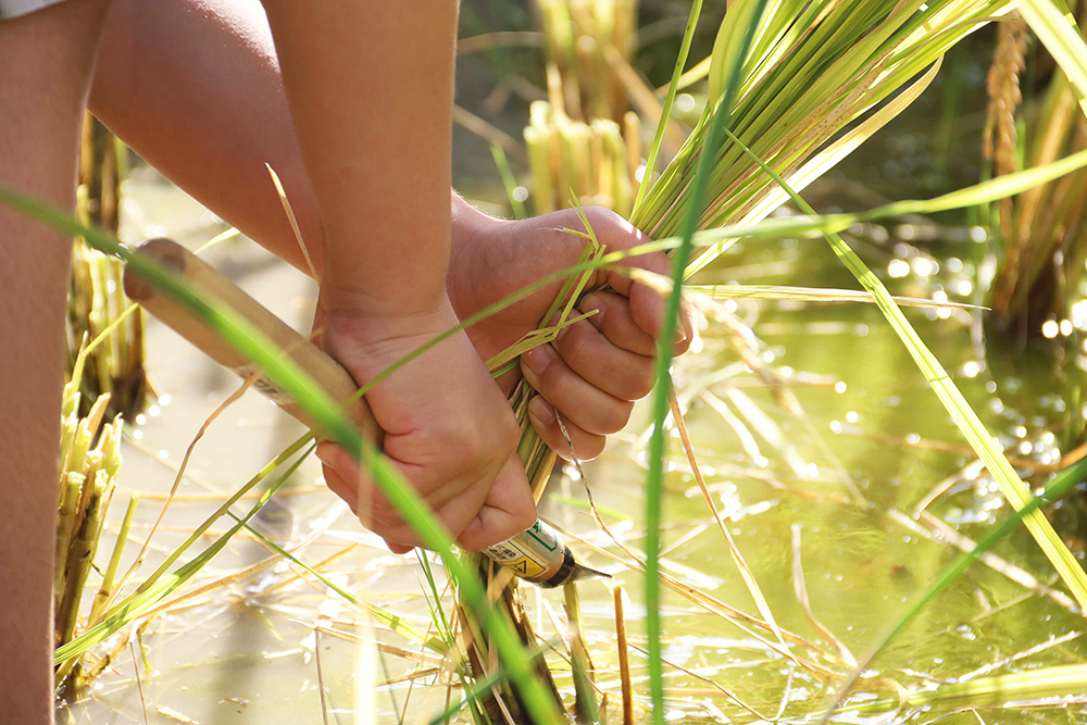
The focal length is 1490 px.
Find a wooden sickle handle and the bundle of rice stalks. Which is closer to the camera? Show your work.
Wooden sickle handle: pixel (255, 319), depth ≈ 51.7 cm
Bundle of rice stalks: pixel (83, 511), depth ≈ 66.4 cm
Compare the depths: 51.7 < 66.4
Closer: wooden sickle handle
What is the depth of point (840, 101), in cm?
61.2
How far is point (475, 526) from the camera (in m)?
0.62
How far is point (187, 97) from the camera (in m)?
0.67
